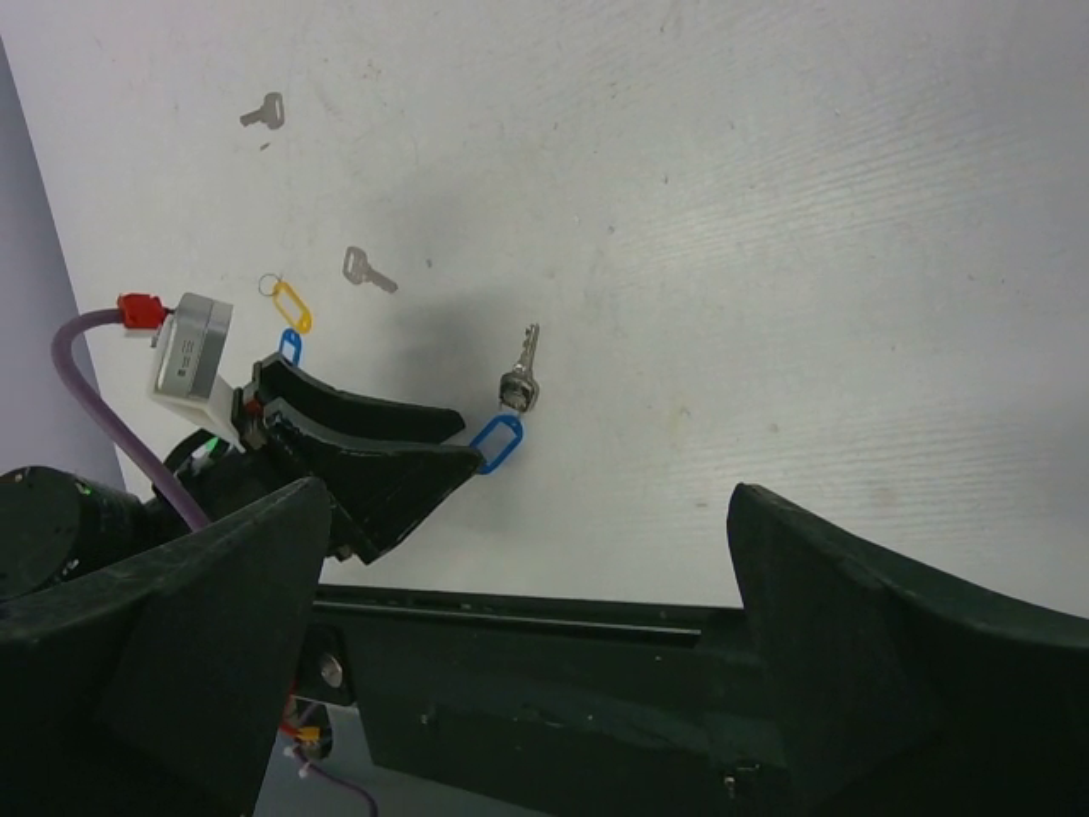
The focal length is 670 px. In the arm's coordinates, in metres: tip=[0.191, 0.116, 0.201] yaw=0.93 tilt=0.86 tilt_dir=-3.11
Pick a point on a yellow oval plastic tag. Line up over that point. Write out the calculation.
Yellow oval plastic tag: pixel (293, 308)
Spot straight below the gripper: (786, 367)
Offset right in the picture ≈ -0.367 m
Offset up in the picture ≈ 0.007 m
Picture right, in the arm's axes = (cos(yaw), sin(yaw)) = (cos(0.93), sin(0.93)) = (0.598, 0.802)
Picture up, in the arm's axes = (-sin(yaw), cos(yaw)) = (-0.802, 0.598)
Move = offset right × picture right + offset up × picture up = -0.367 × (0.598, 0.802) + 0.007 × (-0.802, 0.598) = (-0.225, -0.290) m
Target = tip + move = (0.191, 0.116) + (-0.225, -0.290) = (-0.034, -0.174) m
Length of the move = √((-0.225)² + (-0.290)²) = 0.367 m
Lined up before moving (within 0.02 m)? 0.367 ≥ 0.02, so no
